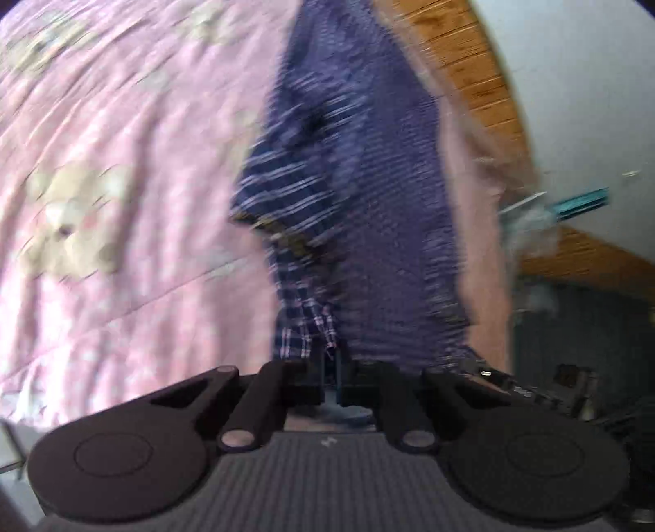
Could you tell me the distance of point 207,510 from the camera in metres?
0.04

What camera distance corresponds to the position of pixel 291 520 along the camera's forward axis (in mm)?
39

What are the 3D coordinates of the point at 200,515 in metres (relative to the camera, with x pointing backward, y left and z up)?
(-0.037, 0.023, -0.041)

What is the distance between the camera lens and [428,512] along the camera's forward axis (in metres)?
0.04

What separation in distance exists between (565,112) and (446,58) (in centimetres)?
46.3

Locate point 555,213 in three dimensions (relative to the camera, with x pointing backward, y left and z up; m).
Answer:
(-1.083, -1.006, 0.284)

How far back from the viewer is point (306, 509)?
41 mm

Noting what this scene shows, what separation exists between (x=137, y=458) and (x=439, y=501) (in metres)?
0.06

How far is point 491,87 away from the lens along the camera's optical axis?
68.0cm

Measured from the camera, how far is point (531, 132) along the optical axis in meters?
0.78

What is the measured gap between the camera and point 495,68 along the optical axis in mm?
620

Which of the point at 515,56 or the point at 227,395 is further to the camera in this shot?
the point at 515,56

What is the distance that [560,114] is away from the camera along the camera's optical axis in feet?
2.25

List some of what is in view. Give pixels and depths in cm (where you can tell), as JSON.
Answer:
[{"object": "pink bedspread", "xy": [123, 164]}, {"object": "dark blue checked shirt", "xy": [360, 197]}, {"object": "wooden headboard", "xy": [463, 61], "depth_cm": 62.6}]

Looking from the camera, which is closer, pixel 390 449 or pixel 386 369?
pixel 390 449

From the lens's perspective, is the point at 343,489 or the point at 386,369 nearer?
the point at 343,489

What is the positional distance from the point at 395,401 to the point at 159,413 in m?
0.06
